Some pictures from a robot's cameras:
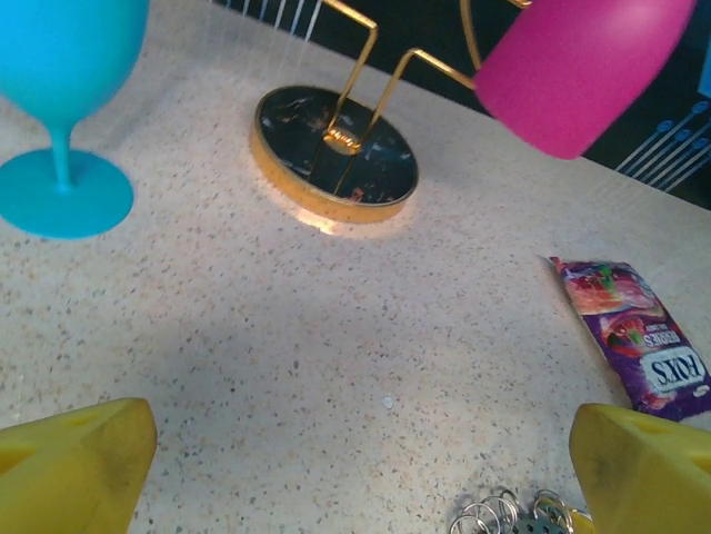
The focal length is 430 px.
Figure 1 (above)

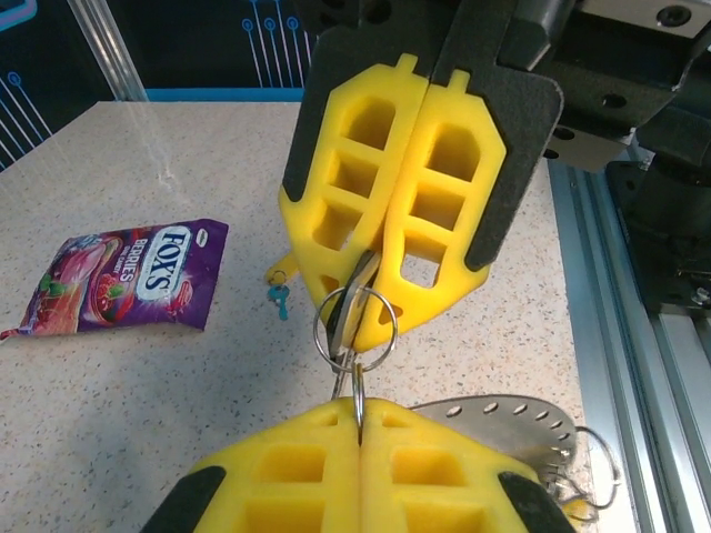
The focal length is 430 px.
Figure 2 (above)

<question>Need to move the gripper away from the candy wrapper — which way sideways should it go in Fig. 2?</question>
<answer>right</answer>
